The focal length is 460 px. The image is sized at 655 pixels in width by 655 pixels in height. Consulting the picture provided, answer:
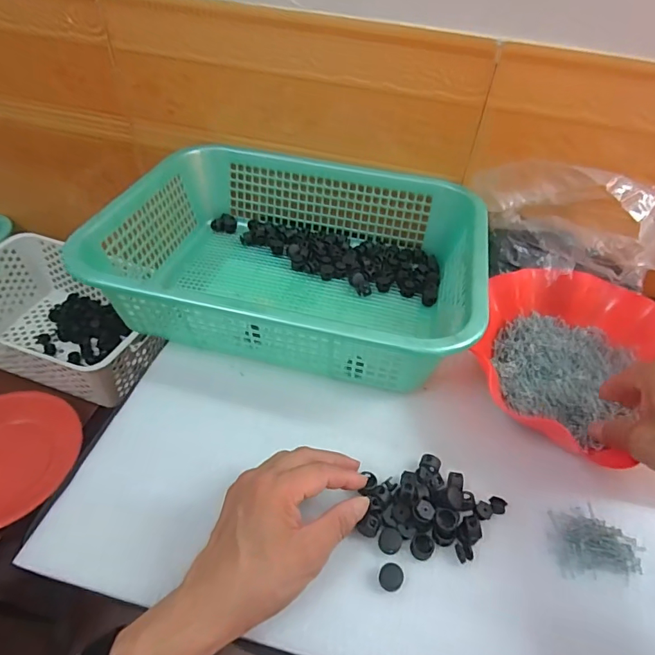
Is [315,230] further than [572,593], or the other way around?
[315,230]

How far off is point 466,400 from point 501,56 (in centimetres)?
35.1

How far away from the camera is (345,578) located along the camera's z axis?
33.1cm

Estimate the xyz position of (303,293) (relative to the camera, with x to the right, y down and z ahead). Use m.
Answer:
(-0.029, -0.040, 0.537)

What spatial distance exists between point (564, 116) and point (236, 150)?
395 millimetres

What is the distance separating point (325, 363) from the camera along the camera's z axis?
437 millimetres

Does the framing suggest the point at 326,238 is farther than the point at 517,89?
Yes

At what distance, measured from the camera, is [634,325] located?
1.535 feet

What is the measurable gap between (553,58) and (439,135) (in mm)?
131

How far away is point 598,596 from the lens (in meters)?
0.33

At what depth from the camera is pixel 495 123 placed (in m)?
0.51

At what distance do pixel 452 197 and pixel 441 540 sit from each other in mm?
378

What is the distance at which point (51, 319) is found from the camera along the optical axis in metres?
0.79

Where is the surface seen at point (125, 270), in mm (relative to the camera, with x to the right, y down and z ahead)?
(-216, -61, 494)

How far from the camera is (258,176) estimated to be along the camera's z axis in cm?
61.6

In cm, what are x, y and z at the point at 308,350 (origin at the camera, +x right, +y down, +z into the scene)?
(-1.8, 2.1, 42.0)

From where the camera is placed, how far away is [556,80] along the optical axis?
47.0 cm

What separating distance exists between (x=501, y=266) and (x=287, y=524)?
37.8 centimetres

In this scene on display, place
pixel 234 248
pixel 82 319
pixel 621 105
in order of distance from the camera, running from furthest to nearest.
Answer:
1. pixel 82 319
2. pixel 234 248
3. pixel 621 105

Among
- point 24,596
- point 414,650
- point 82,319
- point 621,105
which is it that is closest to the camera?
point 414,650

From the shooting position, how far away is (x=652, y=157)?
0.49m

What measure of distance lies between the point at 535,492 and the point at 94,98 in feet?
2.38

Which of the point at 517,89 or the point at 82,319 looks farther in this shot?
the point at 82,319
